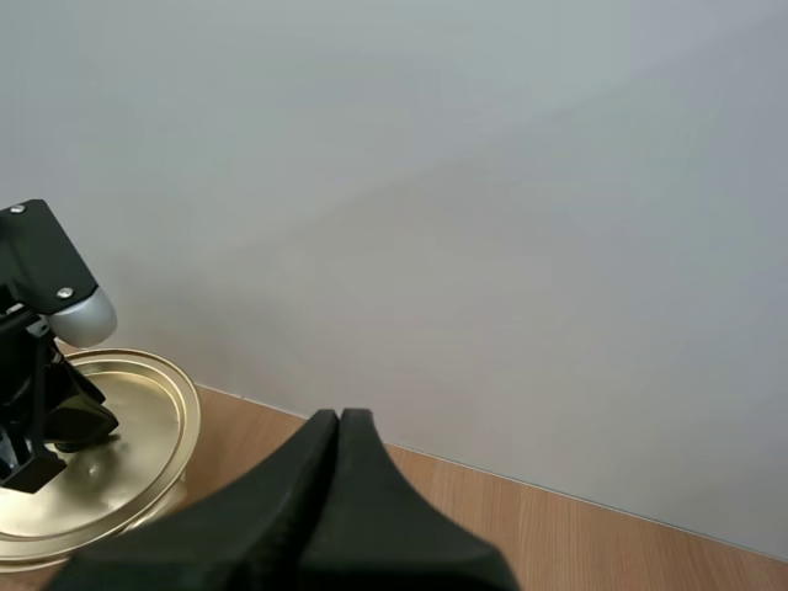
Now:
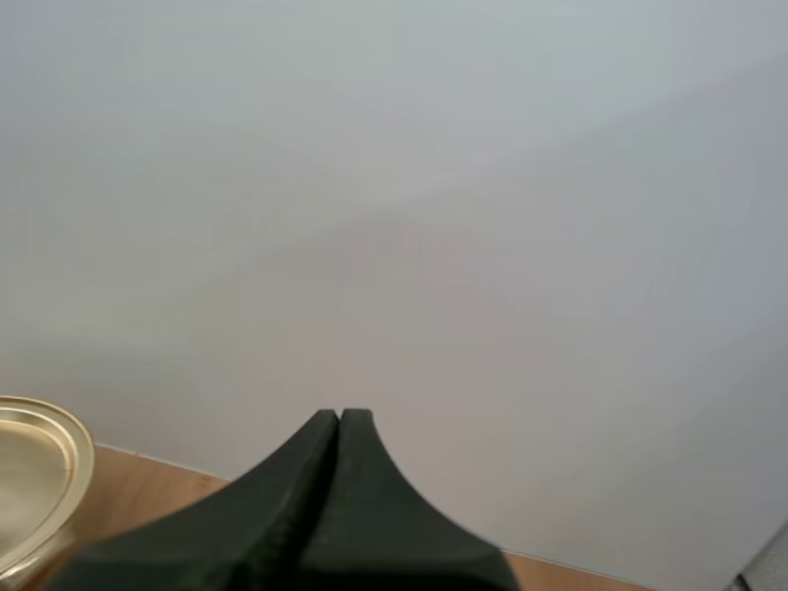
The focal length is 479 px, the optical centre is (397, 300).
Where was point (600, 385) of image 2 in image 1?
[755, 349]
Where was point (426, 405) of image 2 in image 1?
[534, 363]
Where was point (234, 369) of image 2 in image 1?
[327, 322]
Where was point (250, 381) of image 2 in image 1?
[344, 333]
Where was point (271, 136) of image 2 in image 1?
[348, 63]
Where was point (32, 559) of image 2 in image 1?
[154, 508]
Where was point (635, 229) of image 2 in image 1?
out of view
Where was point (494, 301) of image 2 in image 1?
[622, 250]
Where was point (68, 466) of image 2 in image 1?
[179, 418]
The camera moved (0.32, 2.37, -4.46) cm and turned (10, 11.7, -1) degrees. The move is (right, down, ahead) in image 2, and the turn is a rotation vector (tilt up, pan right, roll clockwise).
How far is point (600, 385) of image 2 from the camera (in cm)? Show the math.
Match in image 1: (755, 349)
Lens distortion: small
Corrected for the turn = (755, 349) rotated by (-10, -11.7, 1) degrees = (628, 430)
Shift in y = 430 − 385 = 45 px
Pixels from centre = 430 − 300 = 130 px
Depth = (focal length × move down − pixels from centre × move ahead) ÷ shift = (479 × 2.37 − 130 × (-4.46)) ÷ 45 = (1135.23 − (-579.8)) ÷ 45 = 1715.03 ÷ 45 = 38.1 cm
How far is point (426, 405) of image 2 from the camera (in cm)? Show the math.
Match in image 1: (534, 363)
Lens distortion: small
Corrected for the turn = (534, 363) rotated by (-10, -11.7, 1) degrees = (434, 449)
Shift in y = 449 − 405 = 44 px
Pixels from centre = 449 − 300 = 149 px
Depth = (focal length × move down − pixels from centre × move ahead) ÷ shift = (479 × 2.37 − 149 × (-4.46)) ÷ 44 = (1135.23 − (-664.54)) ÷ 44 = 1799.77 ÷ 44 = 40.9 cm
